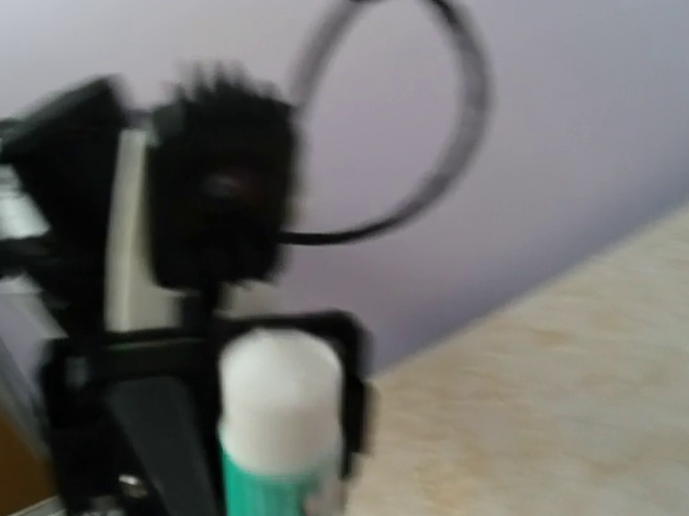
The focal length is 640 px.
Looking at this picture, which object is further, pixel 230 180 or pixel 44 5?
pixel 44 5

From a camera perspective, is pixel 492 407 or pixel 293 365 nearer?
pixel 293 365

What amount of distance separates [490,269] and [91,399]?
25.74 inches

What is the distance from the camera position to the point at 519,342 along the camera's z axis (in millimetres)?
661

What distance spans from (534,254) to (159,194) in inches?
27.06

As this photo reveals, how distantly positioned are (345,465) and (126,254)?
0.330ft

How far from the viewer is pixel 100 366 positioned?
0.542 ft

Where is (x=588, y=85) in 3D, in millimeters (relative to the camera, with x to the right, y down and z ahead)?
(284, -200, 704)

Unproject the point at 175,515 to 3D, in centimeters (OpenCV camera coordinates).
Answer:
(-3.8, 5.8, 13.4)

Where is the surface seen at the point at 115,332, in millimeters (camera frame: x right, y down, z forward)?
(-68, 22, 183)

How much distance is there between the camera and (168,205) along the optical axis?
141 millimetres

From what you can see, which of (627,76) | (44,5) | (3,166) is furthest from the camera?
(627,76)

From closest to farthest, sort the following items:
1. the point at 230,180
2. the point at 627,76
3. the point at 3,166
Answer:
1. the point at 230,180
2. the point at 3,166
3. the point at 627,76

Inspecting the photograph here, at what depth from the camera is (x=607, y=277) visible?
2.227ft

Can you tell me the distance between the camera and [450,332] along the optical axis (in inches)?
31.09

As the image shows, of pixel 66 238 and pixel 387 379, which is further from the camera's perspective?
pixel 387 379

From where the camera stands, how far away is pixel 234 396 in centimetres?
9.2

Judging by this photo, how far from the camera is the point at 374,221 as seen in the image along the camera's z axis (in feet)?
2.387

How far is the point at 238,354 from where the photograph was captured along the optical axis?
96mm

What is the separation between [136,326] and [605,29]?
68.0 cm

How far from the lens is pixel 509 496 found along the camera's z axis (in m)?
0.491

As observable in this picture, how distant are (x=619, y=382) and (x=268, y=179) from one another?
0.491 metres

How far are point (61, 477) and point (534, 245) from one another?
674 millimetres
